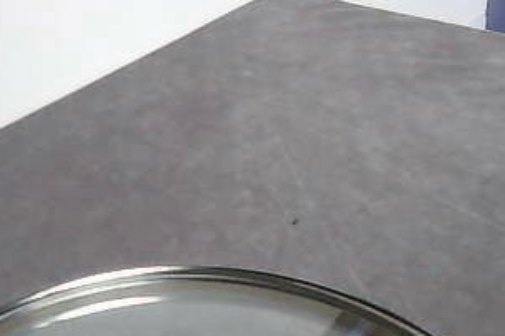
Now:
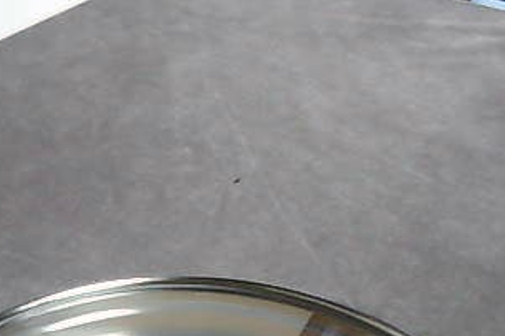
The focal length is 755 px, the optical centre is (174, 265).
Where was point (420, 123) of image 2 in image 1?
[477, 164]
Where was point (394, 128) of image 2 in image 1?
[450, 169]
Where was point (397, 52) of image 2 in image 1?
[456, 92]
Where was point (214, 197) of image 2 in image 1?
[272, 238]
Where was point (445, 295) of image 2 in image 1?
[497, 334]
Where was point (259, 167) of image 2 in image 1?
[316, 209]
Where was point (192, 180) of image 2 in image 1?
[252, 222]
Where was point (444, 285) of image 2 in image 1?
[495, 324]
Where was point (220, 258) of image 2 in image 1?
hidden
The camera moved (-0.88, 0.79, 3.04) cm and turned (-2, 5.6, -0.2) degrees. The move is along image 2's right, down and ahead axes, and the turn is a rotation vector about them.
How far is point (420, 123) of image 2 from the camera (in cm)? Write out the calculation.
Same point in image 1: (477, 164)
Lens distortion: small
With the camera's turn undone = (477, 164) rotated by (2, -5.6, 0.2) degrees = (396, 142)
Shift in x = 396 - 420 = -24 px
Pixels from centre = 396 - 174 = 222 px
Depth = (focal length * move right - pixels from centre * move ahead) / shift = (755 * (-0.88) - 222 * 3.04) / (-24) = (-664.4 - 674.88) / (-24) = -1339.28 / (-24) = 55.8 cm
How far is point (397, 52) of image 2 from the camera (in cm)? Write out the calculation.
Same point in image 1: (456, 92)
Lens distortion: small
With the camera's turn undone = (456, 92) rotated by (2, -5.6, 0.2) degrees = (377, 71)
Shift in x = 377 - 397 = -20 px
Pixels from centre = 377 - 174 = 203 px
Depth = (focal length * move right - pixels from centre * move ahead) / shift = (755 * (-0.88) - 203 * 3.04) / (-20) = (-664.4 - 617.12) / (-20) = -1281.52 / (-20) = 64.1 cm
